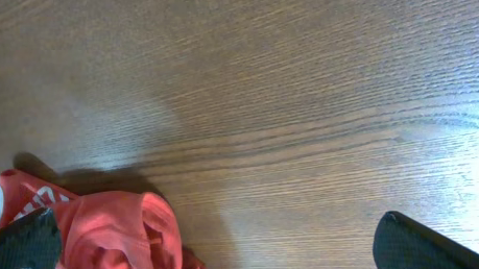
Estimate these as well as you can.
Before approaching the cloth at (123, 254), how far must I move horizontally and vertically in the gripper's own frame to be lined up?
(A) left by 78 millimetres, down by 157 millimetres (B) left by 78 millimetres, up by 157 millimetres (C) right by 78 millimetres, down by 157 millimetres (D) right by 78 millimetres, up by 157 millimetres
(A)
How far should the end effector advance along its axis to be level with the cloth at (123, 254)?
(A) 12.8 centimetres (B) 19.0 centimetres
(A)
